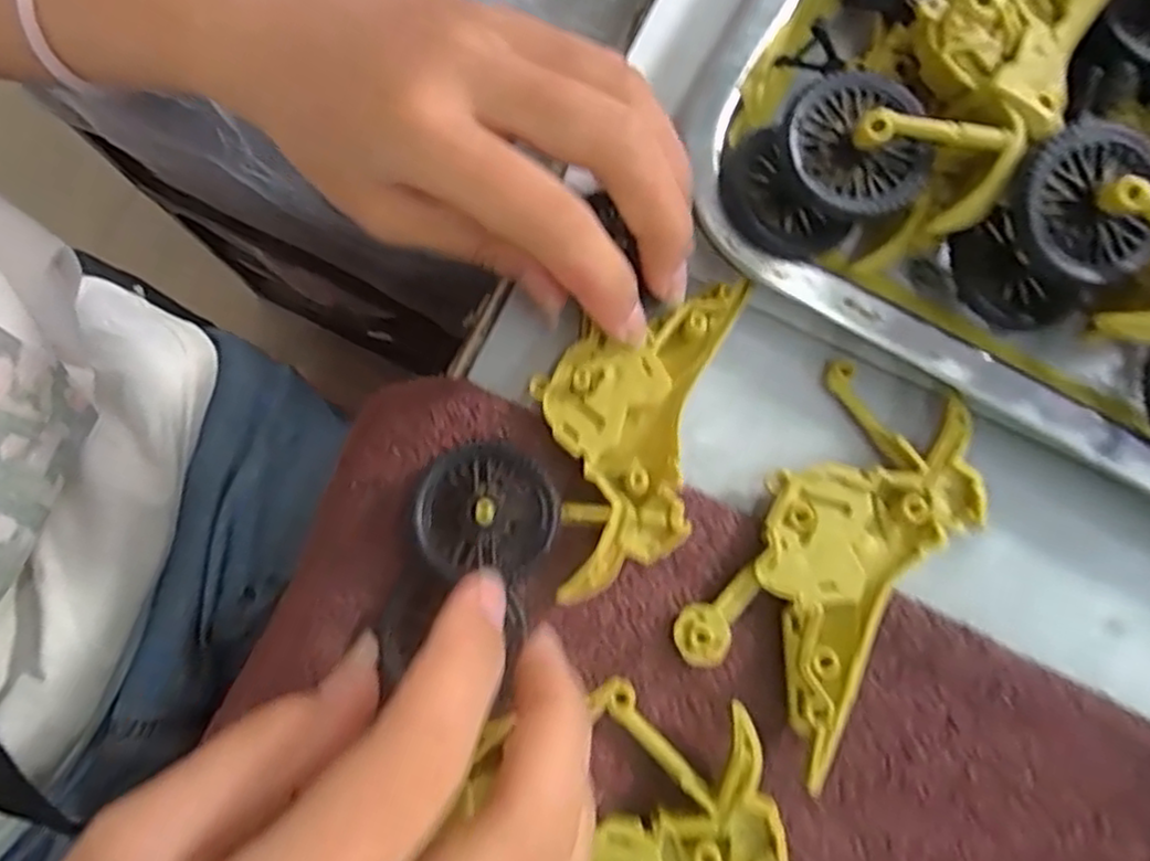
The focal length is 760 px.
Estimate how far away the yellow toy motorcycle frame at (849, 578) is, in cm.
20.4
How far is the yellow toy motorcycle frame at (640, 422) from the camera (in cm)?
20.7
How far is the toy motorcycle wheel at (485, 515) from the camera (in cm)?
19.7
